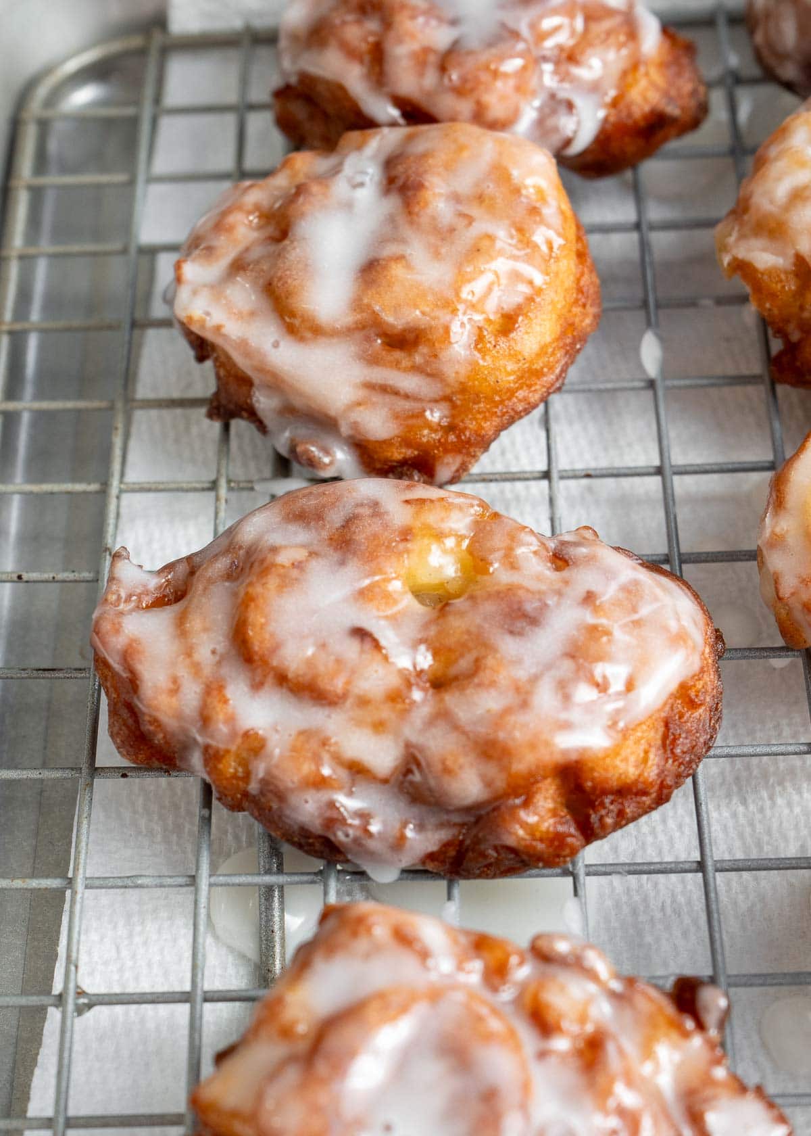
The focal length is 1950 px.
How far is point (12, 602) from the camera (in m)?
0.358
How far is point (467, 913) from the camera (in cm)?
31.8
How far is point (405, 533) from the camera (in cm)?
30.6
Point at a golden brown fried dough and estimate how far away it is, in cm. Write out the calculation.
Location: (415, 679)
Edges: (92, 638), (719, 711)
Size in the image = sqrt((719 - 92)**2 + (711 - 638)**2) = 631 px
Physical size ~ 9.7 cm
Distance = focal length * physical size / size in the image = 1950 * 9.7 / 631 = 30.0 cm
